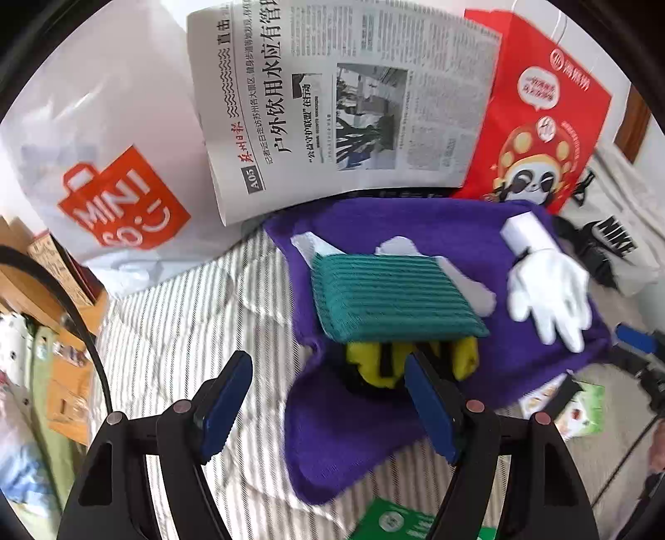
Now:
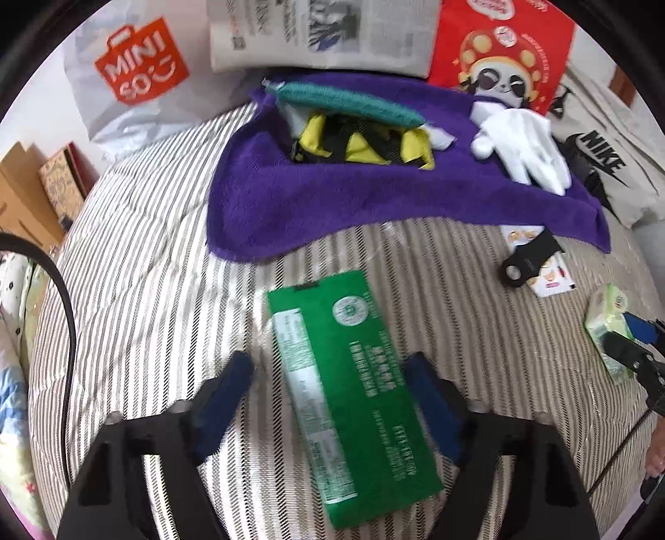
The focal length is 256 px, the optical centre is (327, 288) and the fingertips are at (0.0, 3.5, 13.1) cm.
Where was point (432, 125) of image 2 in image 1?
[471, 279]
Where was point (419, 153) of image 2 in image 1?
[468, 359]
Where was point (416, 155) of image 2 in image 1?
[467, 366]
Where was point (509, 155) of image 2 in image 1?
[542, 315]
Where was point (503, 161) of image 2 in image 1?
[536, 321]
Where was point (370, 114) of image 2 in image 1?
[427, 334]
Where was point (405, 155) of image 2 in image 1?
[457, 373]
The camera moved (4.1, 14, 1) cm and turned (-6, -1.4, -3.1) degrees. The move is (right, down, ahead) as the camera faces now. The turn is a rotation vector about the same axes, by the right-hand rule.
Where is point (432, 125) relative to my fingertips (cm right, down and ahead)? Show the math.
Match in image 1: (471, 279)
Lens distortion: too large to triangulate
Depth ≈ 22.1 cm
Right of the camera ≈ 11.5 cm
Down from the camera ≈ -17.9 cm
From the fingertips = (right, down, depth) - fingertips = (11.5, -17.9, 22.1) - (0.0, 3.5, 13.1) = (11.5, -21.4, 9.0) cm
Between the fingers? no
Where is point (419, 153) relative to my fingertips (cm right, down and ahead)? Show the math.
Match in image 1: (468, 359)
Lens distortion: too large to triangulate
Depth ≈ 15.7 cm
Right of the camera ≈ 6.6 cm
Down from the camera ≈ -9.8 cm
From the fingertips = (right, down, depth) - fingertips = (6.6, -9.8, 15.7) - (0.0, 3.5, 13.1) = (6.6, -13.3, 2.6) cm
Between the fingers? no
